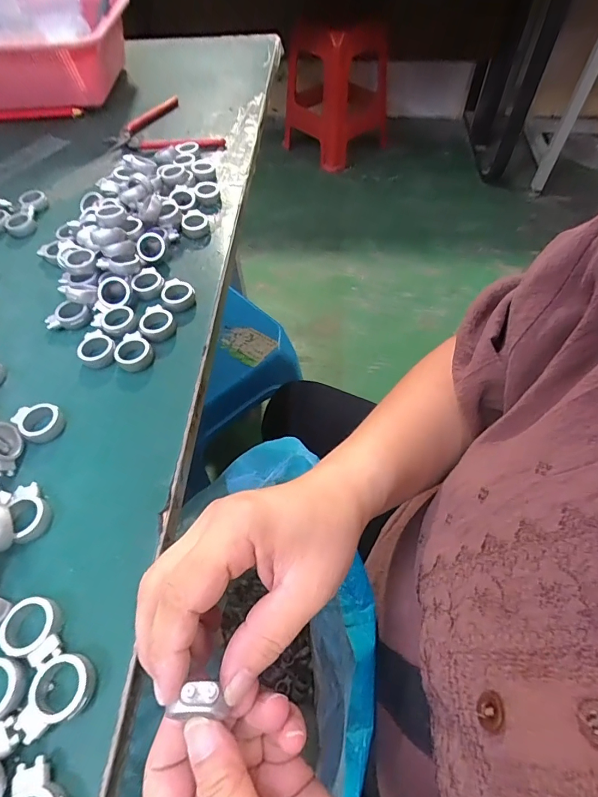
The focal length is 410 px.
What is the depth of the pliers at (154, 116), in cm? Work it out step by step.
Edge pixels: (106, 141), (225, 140)
True size across the line of sight ≈ 14.2 cm
Apparent size = √((225 - 106)² + (141 - 140)²) = 119 px
Depth = focal length · true size / apparent size = 410 · 14.2 / 119 = 48.9 cm
